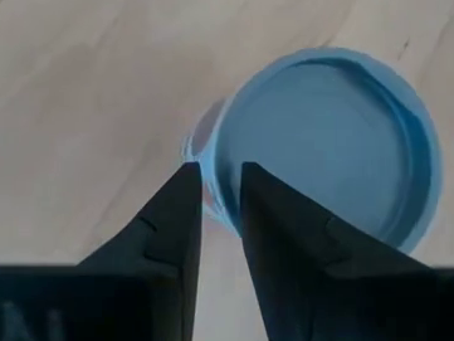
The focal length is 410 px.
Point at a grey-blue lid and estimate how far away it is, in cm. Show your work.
Position in the image: (327, 120)
Edges: (219, 129), (439, 159)
Size in the image = √((439 - 219)² + (159 - 129)²) = 222 px
Physical size ≈ 6.3 cm
Depth = focal length × physical size / size in the image = 410 × 6.3 / 222 = 11.6 cm
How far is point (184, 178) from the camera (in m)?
0.10
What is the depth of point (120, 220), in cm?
18.2
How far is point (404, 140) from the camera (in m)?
0.12
